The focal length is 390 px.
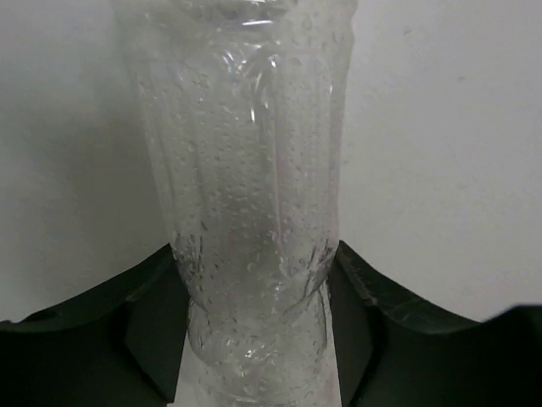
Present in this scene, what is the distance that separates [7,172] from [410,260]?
0.606 ft

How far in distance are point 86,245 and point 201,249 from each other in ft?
0.172

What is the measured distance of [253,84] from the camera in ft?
0.403

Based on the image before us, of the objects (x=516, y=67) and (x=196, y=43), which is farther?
(x=516, y=67)

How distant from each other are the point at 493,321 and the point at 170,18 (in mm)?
125

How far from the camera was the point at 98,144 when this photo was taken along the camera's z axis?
14.3cm

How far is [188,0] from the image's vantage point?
12.3cm

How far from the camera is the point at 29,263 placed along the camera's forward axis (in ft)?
0.496

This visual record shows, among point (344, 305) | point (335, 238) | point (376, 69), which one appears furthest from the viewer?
point (335, 238)

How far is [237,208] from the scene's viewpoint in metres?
0.132

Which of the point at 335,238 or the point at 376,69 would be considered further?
the point at 335,238

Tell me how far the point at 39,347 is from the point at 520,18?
0.699 ft

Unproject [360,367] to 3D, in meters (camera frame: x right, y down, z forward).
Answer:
(0.021, 0.038, 0.088)

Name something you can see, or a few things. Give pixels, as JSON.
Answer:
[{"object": "dimpled clear bottle", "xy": [243, 109]}]

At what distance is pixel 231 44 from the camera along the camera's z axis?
0.400 ft

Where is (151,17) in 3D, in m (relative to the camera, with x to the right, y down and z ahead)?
(-0.039, -0.061, 0.126)

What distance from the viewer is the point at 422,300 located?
87mm

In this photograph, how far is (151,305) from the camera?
0.097 metres
